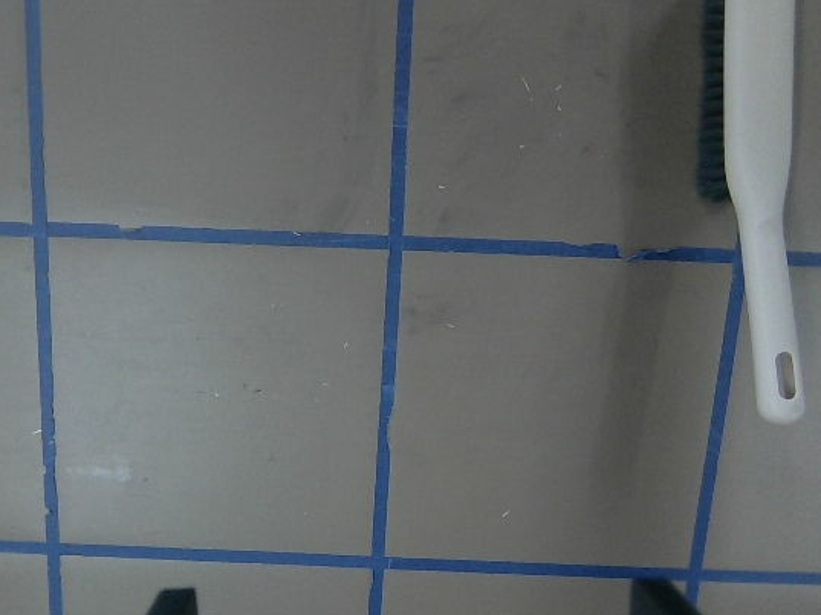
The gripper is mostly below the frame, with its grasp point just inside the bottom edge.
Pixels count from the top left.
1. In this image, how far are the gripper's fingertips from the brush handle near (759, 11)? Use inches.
About 16.2in.
